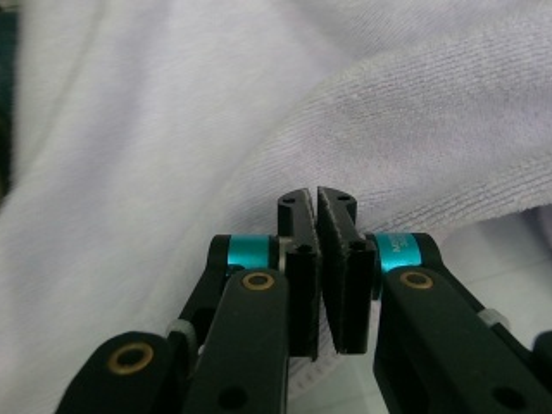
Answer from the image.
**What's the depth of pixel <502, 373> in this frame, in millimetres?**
50 mm

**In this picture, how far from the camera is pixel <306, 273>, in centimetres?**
8.1 cm

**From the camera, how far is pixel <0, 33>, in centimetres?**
29.2 cm

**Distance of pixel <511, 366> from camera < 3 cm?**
no

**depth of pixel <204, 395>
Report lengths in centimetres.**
4.8 cm

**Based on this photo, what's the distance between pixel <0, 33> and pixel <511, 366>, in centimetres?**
38.2 cm

